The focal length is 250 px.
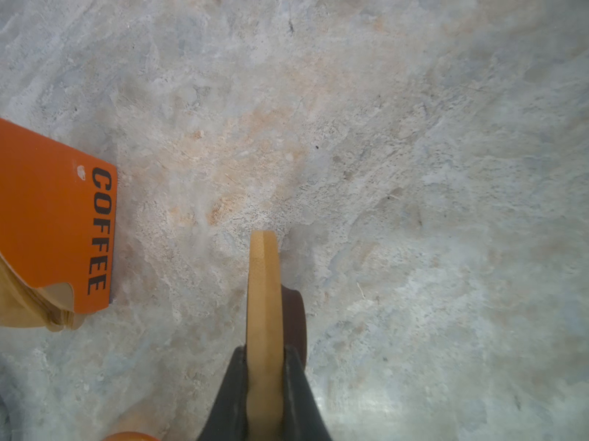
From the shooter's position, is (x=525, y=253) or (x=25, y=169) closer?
(x=25, y=169)

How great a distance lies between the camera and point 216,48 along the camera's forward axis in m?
0.195

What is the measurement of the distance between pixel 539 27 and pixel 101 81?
329 mm

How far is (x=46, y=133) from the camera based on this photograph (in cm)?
20.0

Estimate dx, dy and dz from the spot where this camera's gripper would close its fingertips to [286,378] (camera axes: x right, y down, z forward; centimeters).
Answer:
(1.0, -0.6, -1.9)

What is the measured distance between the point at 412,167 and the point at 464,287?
0.269 feet

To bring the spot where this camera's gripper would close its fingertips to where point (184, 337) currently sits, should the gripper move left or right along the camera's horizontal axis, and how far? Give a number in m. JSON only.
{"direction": "left", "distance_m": 0.074}

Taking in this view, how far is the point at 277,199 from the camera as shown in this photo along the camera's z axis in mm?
187

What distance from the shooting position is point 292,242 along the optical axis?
185mm

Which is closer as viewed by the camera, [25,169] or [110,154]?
[25,169]

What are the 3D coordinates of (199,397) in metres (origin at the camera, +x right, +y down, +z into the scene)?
(-0.074, 0.129, 0.184)

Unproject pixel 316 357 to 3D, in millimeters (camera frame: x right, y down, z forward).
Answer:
(14, 93, 181)

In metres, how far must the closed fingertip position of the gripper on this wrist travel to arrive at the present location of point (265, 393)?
0.023

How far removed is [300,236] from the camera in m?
0.185

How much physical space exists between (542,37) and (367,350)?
224 mm

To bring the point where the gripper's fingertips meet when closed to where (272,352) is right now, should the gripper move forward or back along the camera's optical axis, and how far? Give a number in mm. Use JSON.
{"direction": "back", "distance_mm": 17}

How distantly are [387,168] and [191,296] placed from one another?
172mm

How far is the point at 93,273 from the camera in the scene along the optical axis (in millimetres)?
166

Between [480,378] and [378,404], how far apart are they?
66mm

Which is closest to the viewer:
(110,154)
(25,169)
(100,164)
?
(25,169)

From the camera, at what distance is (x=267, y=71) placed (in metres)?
0.192

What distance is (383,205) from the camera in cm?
18.4

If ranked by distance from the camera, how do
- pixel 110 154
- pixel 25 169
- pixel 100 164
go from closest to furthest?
pixel 25 169, pixel 100 164, pixel 110 154

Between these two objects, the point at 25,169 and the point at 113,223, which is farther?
the point at 113,223

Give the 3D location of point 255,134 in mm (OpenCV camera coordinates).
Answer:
(-32, -63, 190)

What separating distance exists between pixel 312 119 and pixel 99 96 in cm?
18.7

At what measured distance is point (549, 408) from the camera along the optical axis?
0.570ft
